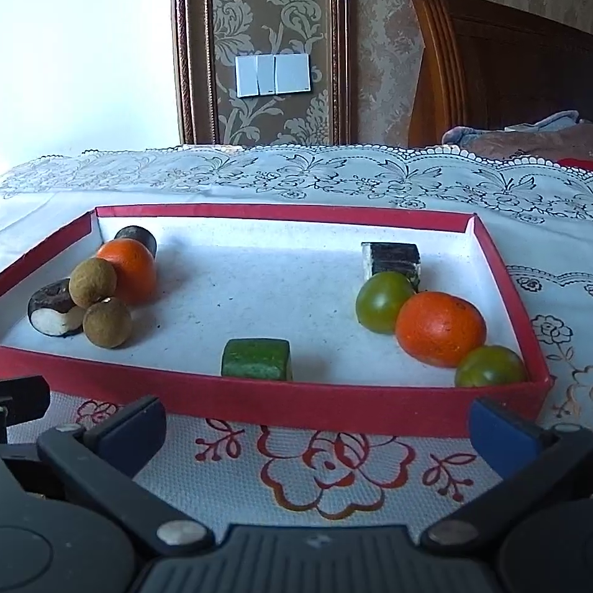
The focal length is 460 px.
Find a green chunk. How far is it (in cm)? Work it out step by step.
Pixel: (246, 357)
Edges: (221, 359), (290, 359)
Span in the image = 290 - 221 = 69 px
Actual span ≈ 3.0 cm
Distance from the camera = focal length × actual span / span in the image = 460 × 3.0 / 69 = 20.0 cm
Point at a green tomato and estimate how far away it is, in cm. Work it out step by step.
Pixel: (380, 298)
Edges: (366, 328), (397, 273)
Span in the image = √((397 - 366)² + (328 - 273)²) = 63 px
Actual span ≈ 3.4 cm
Distance from the camera = focal length × actual span / span in the image = 460 × 3.4 / 63 = 24.8 cm
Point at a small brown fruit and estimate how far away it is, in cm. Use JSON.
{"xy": [94, 279], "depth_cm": 24.8}
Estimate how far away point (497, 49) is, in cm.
116.9
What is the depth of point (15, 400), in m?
0.149
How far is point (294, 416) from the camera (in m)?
0.192
